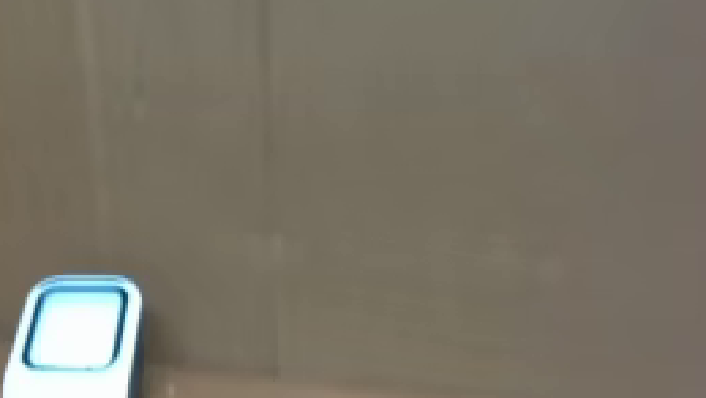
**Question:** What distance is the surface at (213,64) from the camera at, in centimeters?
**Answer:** 62.7

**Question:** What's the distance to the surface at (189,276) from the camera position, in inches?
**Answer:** 27.5

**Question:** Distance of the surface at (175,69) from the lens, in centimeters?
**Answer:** 63.2

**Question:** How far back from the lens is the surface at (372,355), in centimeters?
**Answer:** 69.8

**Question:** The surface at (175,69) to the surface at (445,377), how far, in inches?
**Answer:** 12.0

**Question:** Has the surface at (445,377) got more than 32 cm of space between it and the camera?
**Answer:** yep

